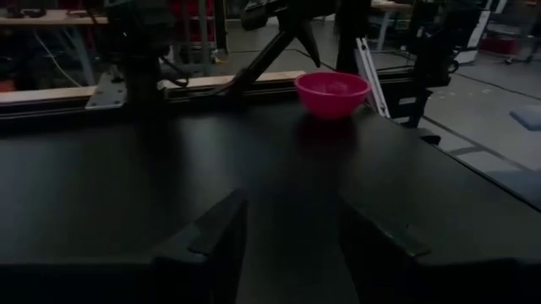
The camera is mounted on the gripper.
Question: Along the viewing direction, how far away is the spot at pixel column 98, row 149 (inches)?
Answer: 13.0 in

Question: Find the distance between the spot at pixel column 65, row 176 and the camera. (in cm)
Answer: 28.4 cm

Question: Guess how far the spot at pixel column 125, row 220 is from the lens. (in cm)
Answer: 23.6 cm

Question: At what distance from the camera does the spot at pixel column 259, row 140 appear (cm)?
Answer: 36.2 cm

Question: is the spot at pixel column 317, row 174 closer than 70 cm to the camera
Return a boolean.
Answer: True

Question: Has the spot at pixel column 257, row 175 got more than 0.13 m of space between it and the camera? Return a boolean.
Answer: True

